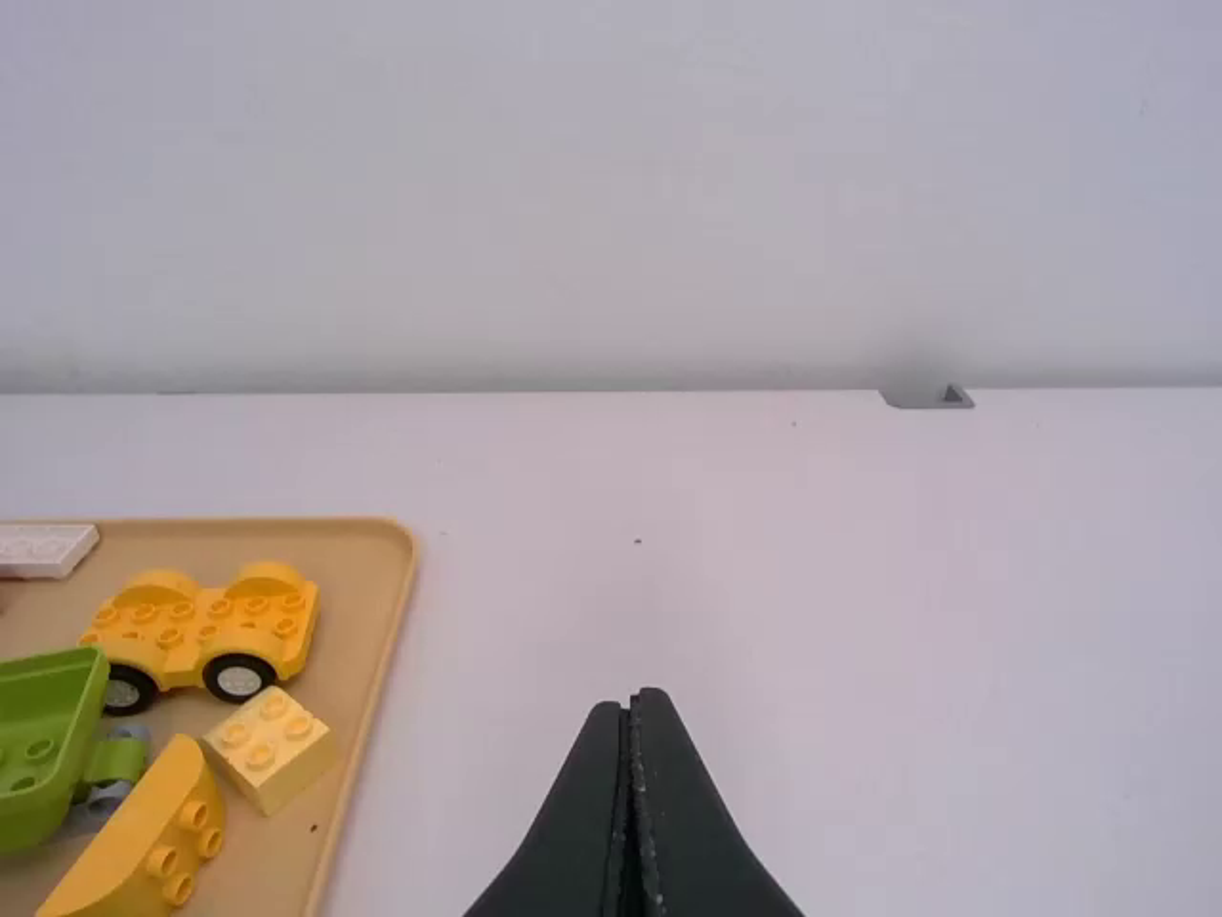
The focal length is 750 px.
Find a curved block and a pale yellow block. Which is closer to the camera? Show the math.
Curved block: pixel (146, 841), depth: about 23.8 cm
Pale yellow block: pixel (273, 747), depth: about 27.7 cm
Comparison: 23.8 < 27.7
Closer to the camera: curved block
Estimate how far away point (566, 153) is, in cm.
50.0
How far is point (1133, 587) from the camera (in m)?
0.39
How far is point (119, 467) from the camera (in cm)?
47.0
